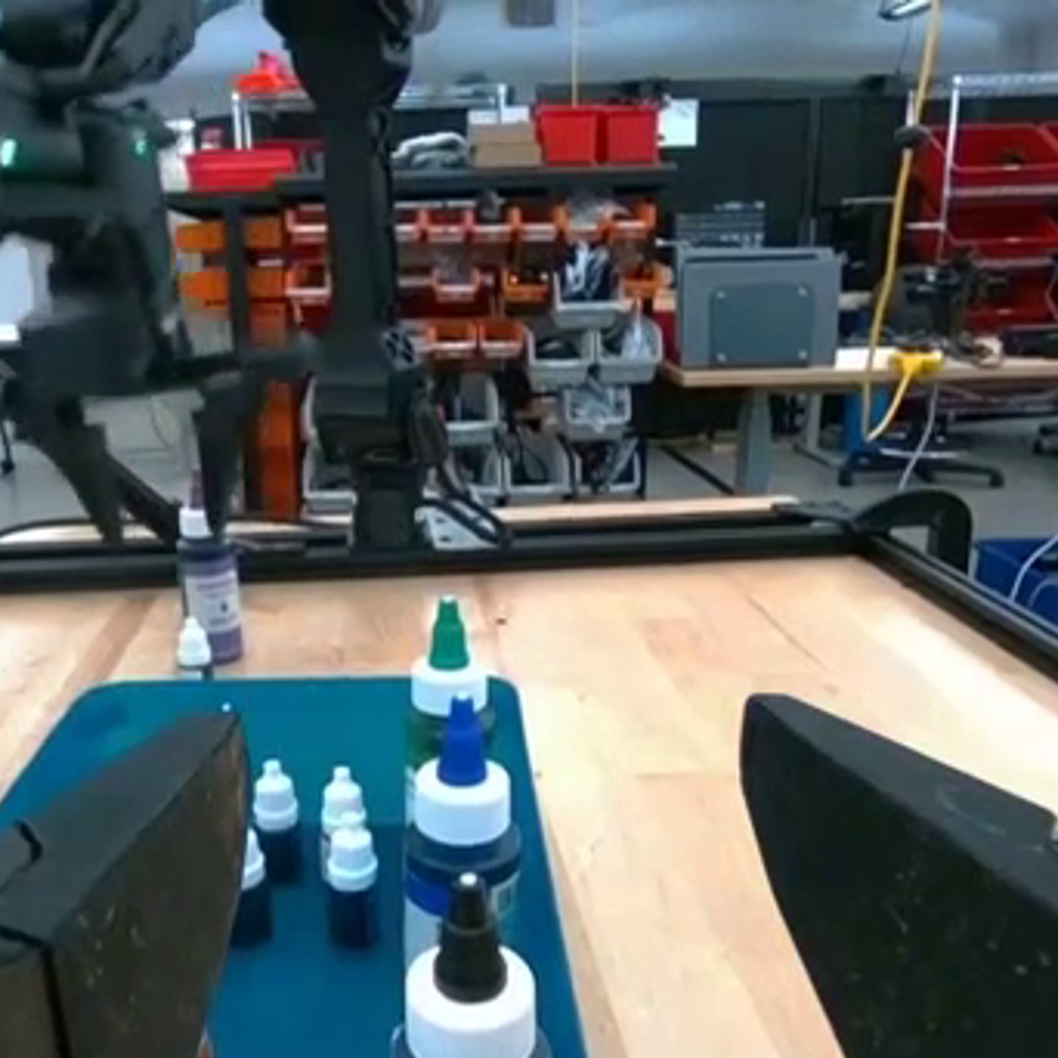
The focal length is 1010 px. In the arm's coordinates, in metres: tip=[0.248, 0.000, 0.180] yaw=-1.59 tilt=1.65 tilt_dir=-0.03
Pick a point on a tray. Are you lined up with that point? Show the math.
Tray: pixel (313, 1000)
Spot straight below the gripper: below the image
Gap right in the image ≈ -0.050 m
Gap up in the image ≈ 0.189 m
Image right, in the arm's axes = (cos(yaw), sin(yaw)) = (cos(-1.59), sin(-1.59)) = (-0.019, -1.000)
Image up, in the arm's axes = (-sin(yaw), cos(yaw)) = (1.000, -0.019)
Move = gap right × image right + gap up × image up = -0.050 × (-0.019, -1.000) + 0.189 × (1.000, -0.019) = (0.190, 0.046) m
New position = tip + move = (0.248, 0.000) + (0.190, 0.046) = (0.438, 0.046) m
Distance to move = √(0.190² + 0.046²) = 0.195 m
Lined up (within 0.02 m)? 0.195 ≥ 0.02, so no
